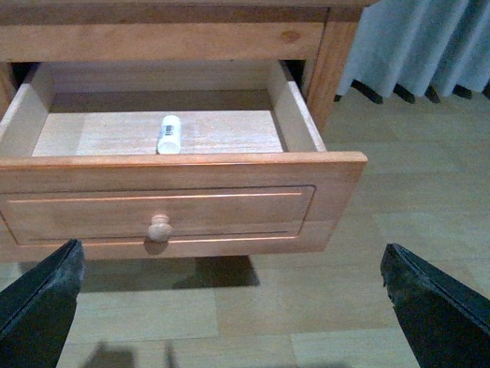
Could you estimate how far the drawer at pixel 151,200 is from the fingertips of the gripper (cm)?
24.0 cm
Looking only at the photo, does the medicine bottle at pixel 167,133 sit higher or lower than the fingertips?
higher
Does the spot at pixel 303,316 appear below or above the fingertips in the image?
below
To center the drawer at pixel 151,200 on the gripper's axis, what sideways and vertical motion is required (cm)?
5.0 cm to the left, 11.7 cm down
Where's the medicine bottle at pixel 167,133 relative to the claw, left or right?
left
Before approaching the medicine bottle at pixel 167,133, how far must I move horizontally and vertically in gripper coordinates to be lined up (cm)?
4.5 cm to the left, 11.2 cm down
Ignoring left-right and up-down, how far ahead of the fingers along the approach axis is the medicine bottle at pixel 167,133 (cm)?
34.4 cm
